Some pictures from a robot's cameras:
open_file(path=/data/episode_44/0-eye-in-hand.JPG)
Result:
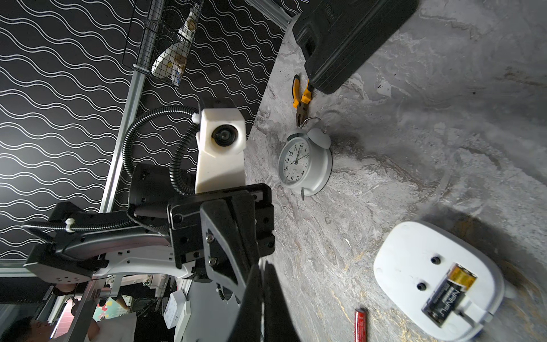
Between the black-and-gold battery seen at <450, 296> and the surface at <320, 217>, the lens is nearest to the black-and-gold battery seen at <450, 296>.
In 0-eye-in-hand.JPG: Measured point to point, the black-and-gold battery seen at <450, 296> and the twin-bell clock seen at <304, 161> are 25.0 centimeters apart.
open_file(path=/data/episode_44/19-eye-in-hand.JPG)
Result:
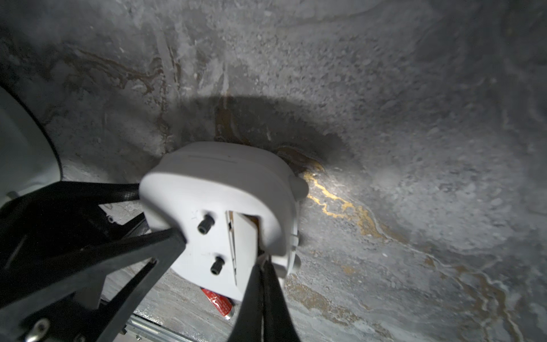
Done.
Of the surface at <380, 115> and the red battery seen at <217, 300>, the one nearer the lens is the surface at <380, 115>.
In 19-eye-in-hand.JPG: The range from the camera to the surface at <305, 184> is 10.8 centimeters.
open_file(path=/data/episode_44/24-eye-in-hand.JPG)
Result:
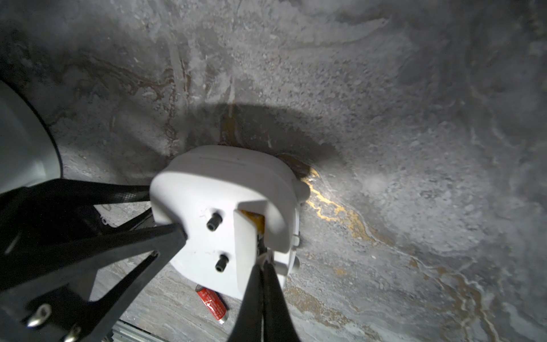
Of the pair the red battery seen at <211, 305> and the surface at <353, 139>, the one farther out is the red battery seen at <211, 305>.
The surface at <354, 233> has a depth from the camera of 12.8 centimeters.
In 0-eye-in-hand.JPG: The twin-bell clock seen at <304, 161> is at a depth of 37.4 centimeters.
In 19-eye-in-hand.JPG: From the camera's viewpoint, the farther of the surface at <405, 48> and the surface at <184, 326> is the surface at <184, 326>.
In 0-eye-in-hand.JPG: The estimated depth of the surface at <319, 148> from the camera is 36.6 centimeters.
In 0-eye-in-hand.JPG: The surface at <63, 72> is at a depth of 52.3 centimeters.
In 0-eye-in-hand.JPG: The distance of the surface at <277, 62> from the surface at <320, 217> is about 55.0 centimeters.
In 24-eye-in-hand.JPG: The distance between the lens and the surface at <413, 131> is 9.6 centimeters.
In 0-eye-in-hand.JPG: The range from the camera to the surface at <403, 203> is 25.9 centimeters.
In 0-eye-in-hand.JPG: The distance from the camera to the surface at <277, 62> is 68.9 centimeters.
